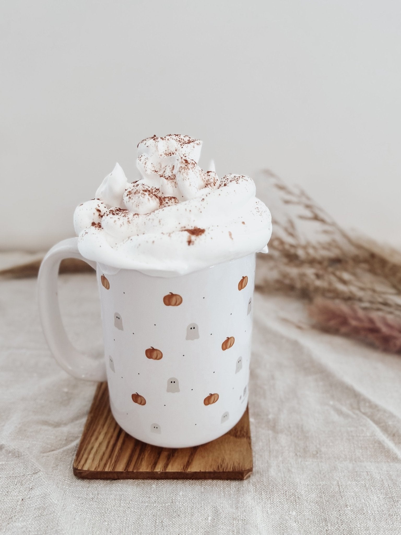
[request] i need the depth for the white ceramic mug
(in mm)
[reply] about 393 mm
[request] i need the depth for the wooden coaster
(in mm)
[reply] about 425 mm
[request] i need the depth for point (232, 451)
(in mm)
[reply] about 430 mm
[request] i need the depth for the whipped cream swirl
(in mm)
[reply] about 372 mm
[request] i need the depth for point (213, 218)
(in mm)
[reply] about 374 mm
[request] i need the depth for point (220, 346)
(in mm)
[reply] about 403 mm
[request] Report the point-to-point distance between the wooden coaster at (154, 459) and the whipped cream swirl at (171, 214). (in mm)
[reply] about 147 mm
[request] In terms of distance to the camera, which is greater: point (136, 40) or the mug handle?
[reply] point (136, 40)
